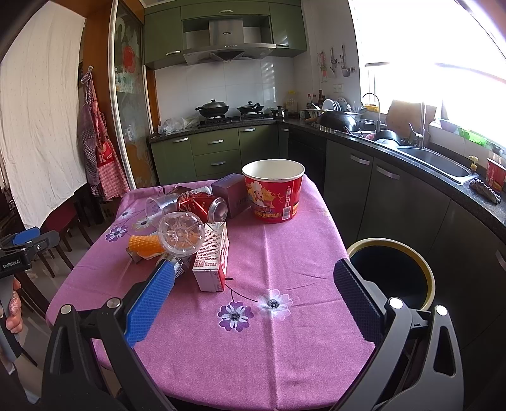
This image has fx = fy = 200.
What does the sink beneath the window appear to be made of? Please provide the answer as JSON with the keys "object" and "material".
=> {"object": "sink", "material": "metal"}
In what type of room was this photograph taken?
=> A kitchen
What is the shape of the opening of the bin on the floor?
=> The opening of the bin is round.
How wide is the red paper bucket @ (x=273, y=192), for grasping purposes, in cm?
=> around 11cm
